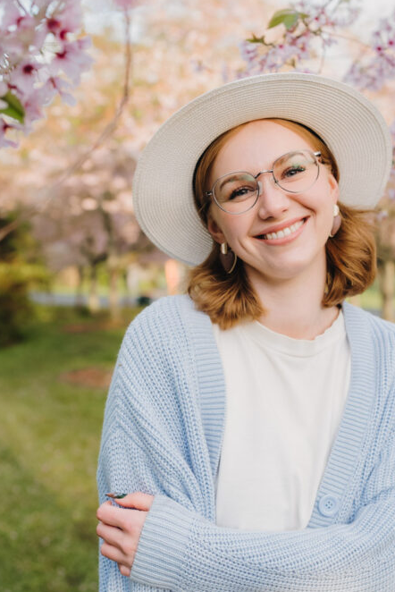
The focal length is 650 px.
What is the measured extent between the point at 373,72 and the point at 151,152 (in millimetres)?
1176

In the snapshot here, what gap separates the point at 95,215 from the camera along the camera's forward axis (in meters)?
16.4

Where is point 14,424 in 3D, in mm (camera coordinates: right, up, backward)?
(-2153, -1517, -7769)

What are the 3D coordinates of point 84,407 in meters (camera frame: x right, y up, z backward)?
(-1.47, -1.45, -8.53)

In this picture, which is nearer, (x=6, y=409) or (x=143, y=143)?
(x=6, y=409)

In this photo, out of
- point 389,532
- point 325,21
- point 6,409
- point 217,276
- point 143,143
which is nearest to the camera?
point 389,532

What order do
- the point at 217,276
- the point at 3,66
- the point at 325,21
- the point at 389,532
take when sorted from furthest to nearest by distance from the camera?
the point at 325,21
the point at 217,276
the point at 389,532
the point at 3,66

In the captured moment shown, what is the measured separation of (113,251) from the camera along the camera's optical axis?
14854 mm

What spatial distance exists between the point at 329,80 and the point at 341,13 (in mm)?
984

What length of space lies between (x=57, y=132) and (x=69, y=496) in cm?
987

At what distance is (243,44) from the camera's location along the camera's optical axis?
232cm

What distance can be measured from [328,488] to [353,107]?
989 mm

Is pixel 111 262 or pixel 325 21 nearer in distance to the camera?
pixel 325 21

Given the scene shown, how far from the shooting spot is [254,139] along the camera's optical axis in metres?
1.65

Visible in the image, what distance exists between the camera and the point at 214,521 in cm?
146

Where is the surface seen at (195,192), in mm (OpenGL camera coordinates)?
(-5, 298, -1878)

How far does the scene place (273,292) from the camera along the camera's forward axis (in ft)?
5.58

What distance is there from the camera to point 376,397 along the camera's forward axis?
1587 millimetres

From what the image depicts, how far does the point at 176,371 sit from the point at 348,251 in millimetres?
686

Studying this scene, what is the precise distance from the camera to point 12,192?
16208 mm

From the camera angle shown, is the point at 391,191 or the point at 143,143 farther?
the point at 143,143

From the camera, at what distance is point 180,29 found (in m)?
10.3

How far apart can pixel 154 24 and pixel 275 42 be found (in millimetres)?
9265
